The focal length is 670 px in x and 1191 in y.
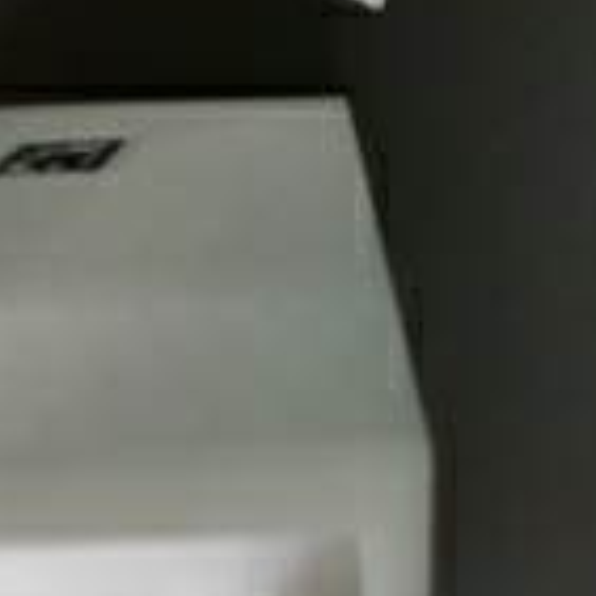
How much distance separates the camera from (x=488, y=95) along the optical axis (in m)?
0.168

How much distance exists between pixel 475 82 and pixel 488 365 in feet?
0.140

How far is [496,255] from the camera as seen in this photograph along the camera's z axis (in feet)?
0.570

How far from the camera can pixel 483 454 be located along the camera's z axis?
0.182 meters

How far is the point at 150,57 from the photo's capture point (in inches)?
6.57

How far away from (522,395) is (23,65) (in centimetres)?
13.7

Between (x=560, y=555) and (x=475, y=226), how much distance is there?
0.061m

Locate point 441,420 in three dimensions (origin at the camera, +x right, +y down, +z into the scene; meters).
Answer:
(0.039, 0.019, 0.181)

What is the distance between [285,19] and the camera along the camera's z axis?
0.542ft

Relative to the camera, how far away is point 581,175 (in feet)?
0.559

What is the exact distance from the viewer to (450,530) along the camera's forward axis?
0.186 metres

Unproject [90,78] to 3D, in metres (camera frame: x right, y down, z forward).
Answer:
(-0.051, -0.030, 0.168)

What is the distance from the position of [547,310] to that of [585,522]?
3.8cm

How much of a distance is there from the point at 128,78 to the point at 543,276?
0.361ft

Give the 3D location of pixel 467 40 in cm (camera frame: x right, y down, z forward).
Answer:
(4.2, -3.6, 16.6)

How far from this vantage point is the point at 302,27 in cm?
16.5

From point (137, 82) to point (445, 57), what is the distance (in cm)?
7.6

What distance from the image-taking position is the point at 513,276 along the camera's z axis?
0.175 meters
